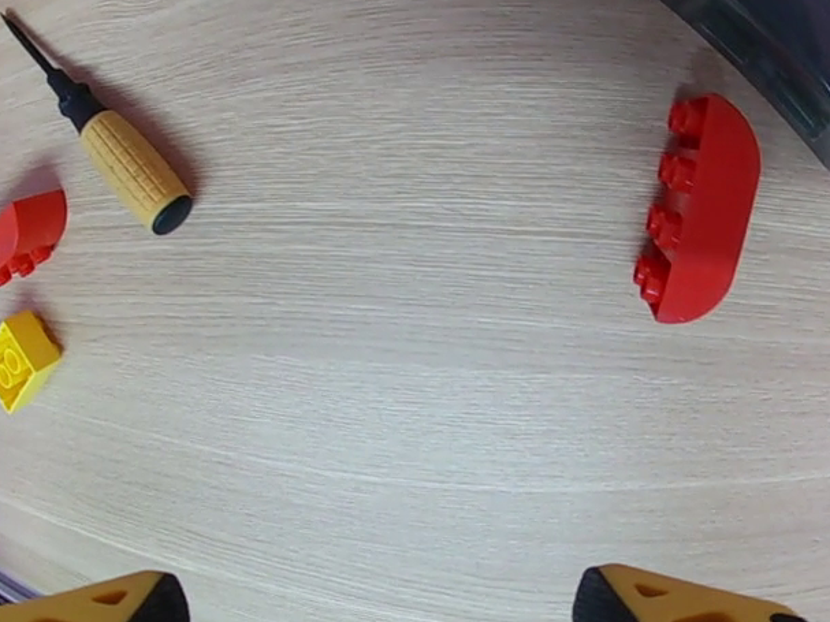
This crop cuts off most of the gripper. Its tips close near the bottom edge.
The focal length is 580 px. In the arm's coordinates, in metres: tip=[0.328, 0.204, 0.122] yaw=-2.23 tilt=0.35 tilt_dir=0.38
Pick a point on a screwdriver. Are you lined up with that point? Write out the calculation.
Screwdriver: pixel (127, 161)
Spot straight below the gripper: (481, 368)
Gap right in the picture ≈ -0.124 m
Gap up in the picture ≈ 0.072 m
Picture right, in the arm's axes = (cos(yaw), sin(yaw)) = (cos(-2.23), sin(-2.23)) = (-0.612, -0.790)
Picture up, in the arm's axes = (-sin(yaw), cos(yaw)) = (0.790, -0.612)
Move = gap right · picture right + gap up · picture up = -0.124 · (-0.612, -0.790) + 0.072 · (0.790, -0.612) = (0.133, 0.054) m
Target = tip + move = (0.328, 0.204) + (0.133, 0.054) = (0.461, 0.258) m
Distance to move = √(0.133² + 0.054²) = 0.144 m
Lined up (within 0.02 m)? 0.144 ≥ 0.02, so no
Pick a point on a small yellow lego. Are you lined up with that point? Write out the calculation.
Small yellow lego: pixel (21, 358)
Spot straight below the gripper: (481, 368)
Gap right in the picture ≈ -0.215 m
Gap up in the picture ≈ -0.016 m
Picture right, in the arm's axes = (cos(yaw), sin(yaw)) = (cos(-2.23), sin(-2.23)) = (-0.612, -0.790)
Picture up, in the arm's axes = (-sin(yaw), cos(yaw)) = (0.790, -0.612)
Move = gap right · picture right + gap up · picture up = -0.215 · (-0.612, -0.790) + (-0.016) · (0.790, -0.612) = (0.119, 0.180) m
Target = tip + move = (0.328, 0.204) + (0.119, 0.180) = (0.447, 0.384) m
Distance to move = √(0.119² + 0.180²) = 0.216 m
Lined up (within 0.02 m)? 0.216 ≥ 0.02, so no
